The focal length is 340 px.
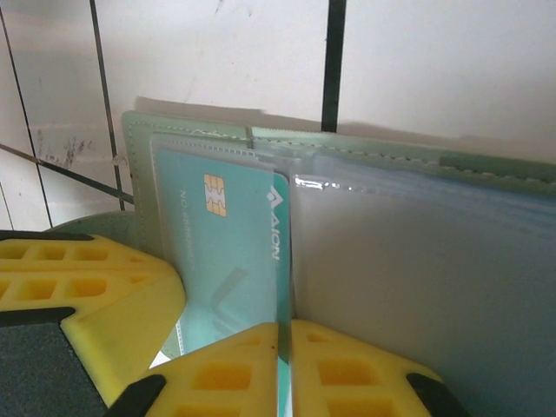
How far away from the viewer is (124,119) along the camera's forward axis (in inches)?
4.80

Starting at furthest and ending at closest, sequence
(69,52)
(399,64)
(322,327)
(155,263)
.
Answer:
(69,52) > (155,263) > (322,327) > (399,64)

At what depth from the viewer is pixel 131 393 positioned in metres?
0.06

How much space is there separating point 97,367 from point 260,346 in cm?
4.8

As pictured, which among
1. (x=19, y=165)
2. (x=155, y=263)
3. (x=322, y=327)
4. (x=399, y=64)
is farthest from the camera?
(x=19, y=165)

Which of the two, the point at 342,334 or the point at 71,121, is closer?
the point at 342,334

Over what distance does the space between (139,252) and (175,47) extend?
70 millimetres

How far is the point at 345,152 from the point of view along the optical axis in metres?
0.07

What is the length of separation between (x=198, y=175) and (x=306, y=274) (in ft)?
0.14

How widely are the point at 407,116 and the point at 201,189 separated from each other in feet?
0.20

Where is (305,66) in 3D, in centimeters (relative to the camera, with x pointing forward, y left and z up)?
(7.4, -0.6, 3.2)

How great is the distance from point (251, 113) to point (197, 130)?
0.063 feet

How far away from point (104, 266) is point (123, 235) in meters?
0.03

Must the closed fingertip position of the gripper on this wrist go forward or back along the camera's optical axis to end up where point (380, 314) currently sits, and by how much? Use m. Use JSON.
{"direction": "back", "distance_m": 0.018}

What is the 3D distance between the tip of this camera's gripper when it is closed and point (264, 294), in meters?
0.01

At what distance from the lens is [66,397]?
0.09 m

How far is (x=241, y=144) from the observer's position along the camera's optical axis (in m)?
0.09

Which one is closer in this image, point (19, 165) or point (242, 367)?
point (242, 367)

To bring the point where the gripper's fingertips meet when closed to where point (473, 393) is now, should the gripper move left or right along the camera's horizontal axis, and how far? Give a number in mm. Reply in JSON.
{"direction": "right", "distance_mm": 36}

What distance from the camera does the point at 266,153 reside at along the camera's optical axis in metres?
0.08

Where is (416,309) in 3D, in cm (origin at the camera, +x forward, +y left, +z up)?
(7.0, -2.8, -2.0)

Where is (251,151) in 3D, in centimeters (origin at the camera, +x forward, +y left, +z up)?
(8.6, 0.7, 1.5)

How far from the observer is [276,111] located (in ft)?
0.27

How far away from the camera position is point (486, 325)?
62mm

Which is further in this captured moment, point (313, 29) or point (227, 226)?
point (227, 226)

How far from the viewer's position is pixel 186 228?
0.11 metres

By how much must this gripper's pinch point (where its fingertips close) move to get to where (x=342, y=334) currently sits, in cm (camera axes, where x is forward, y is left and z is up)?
(-1.4, -1.3, 0.6)
